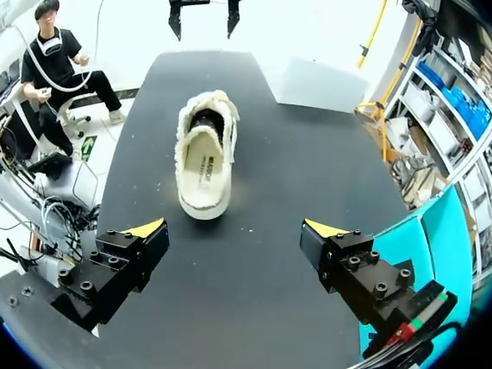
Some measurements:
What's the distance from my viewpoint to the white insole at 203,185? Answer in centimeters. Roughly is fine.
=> About 25 cm from the camera.
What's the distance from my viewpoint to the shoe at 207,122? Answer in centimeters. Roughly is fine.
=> About 28 cm from the camera.
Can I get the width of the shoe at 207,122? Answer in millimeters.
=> Something like 83 mm.
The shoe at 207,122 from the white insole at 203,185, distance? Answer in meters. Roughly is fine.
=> ~0.10 m
